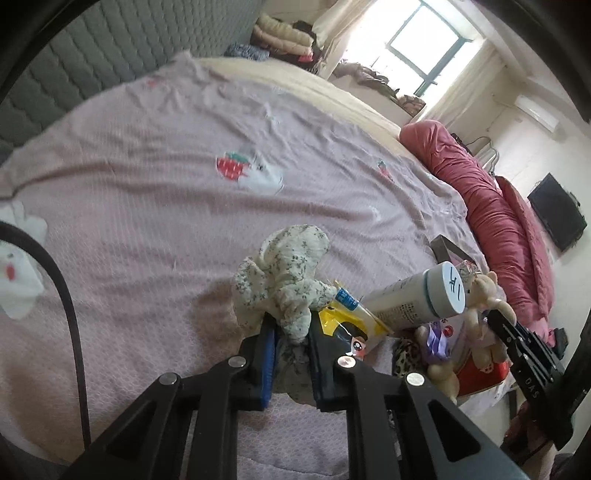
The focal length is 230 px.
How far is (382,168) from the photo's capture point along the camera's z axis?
20.45 inches

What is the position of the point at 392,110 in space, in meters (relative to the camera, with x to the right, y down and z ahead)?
(1.342, -1.995, 2.374)

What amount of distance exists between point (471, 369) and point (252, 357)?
28.7cm

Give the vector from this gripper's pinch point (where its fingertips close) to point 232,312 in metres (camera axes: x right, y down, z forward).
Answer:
(-0.044, 0.006, 0.029)

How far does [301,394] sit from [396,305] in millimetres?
135

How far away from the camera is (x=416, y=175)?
0.686 m

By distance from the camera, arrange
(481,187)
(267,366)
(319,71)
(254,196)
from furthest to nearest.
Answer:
(319,71) > (481,187) > (254,196) > (267,366)

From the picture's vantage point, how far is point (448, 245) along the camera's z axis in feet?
1.382

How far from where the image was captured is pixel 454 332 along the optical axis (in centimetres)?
19.8

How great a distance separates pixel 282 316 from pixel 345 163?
39.9 cm

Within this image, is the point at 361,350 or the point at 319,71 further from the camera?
the point at 319,71

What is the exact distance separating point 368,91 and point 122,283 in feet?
10.475

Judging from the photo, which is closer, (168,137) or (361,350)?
(361,350)

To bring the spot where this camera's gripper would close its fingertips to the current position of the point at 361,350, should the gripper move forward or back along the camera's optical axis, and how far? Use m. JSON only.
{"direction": "forward", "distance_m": 0.044}

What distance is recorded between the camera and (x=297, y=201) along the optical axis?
0.255m

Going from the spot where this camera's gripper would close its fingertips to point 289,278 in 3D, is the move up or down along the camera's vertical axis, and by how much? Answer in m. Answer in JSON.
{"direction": "up", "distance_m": 0.025}

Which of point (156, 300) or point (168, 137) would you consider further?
point (168, 137)

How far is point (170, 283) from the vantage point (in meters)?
0.148

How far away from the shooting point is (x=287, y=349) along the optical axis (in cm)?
9.7

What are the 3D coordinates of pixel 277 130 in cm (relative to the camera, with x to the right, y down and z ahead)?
(-2.8, -23.8, 37.8)

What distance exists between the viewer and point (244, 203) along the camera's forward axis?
0.219 m

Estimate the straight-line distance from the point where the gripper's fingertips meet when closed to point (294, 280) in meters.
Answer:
0.032

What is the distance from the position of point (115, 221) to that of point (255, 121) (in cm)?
31.9

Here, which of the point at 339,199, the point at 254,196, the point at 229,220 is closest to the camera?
the point at 229,220

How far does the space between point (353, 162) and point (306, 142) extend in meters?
0.113

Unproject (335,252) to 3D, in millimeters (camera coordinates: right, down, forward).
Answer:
(48, -6, 252)

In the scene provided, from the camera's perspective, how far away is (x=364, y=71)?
6.663 ft
